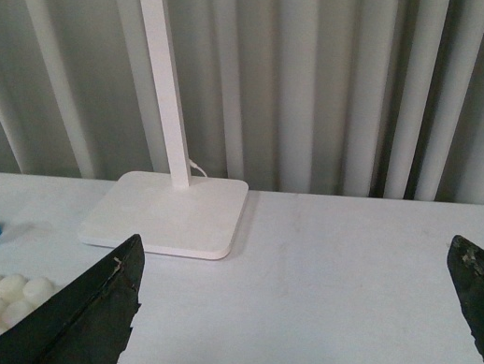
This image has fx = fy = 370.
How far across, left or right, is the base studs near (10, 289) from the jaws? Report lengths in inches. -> 10.2 in to the left
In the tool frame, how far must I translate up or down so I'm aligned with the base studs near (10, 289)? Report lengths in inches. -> 9.1 in down
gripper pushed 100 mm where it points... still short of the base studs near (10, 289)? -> Yep
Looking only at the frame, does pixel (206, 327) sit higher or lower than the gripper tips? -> Lower
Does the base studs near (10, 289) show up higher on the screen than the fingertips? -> Nope
